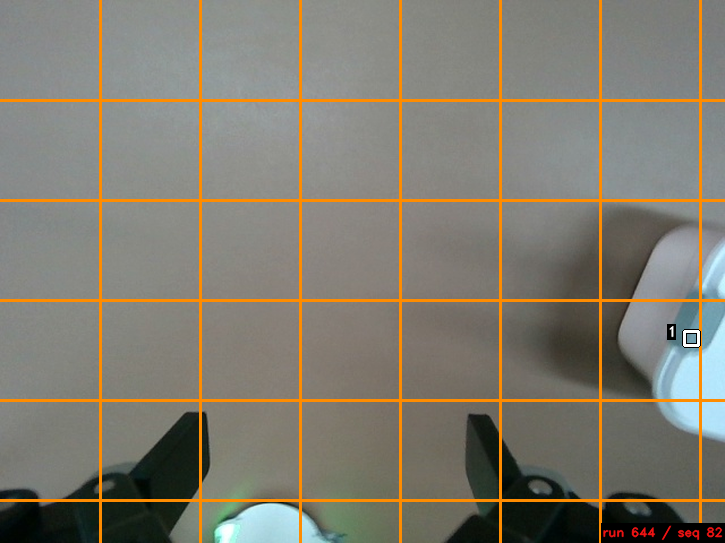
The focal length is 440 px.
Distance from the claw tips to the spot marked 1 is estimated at 45 centimeters.
